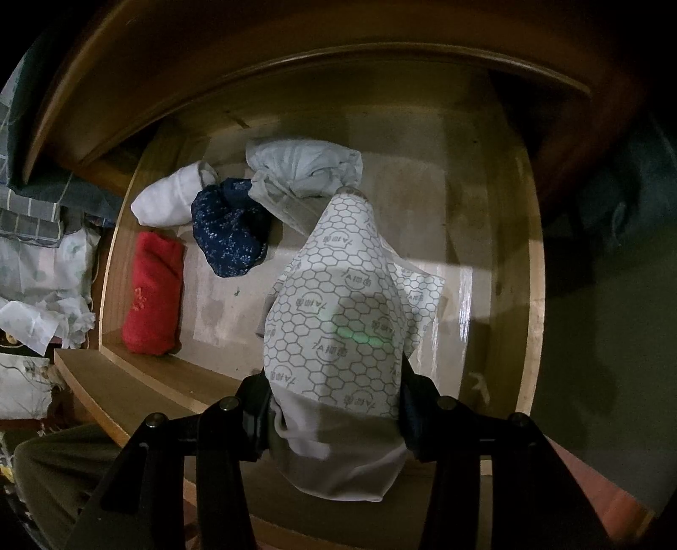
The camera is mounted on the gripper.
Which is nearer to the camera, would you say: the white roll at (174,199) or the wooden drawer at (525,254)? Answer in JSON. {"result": "wooden drawer"}
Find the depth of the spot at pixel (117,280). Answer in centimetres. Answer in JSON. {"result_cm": 21.2}
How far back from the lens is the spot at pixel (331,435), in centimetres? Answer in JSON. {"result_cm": 8.4}
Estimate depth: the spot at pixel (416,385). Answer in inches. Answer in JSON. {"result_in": 3.6}
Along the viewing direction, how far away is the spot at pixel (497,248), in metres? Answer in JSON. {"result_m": 0.157}
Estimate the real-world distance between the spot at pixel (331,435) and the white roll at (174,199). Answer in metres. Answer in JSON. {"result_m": 0.256}
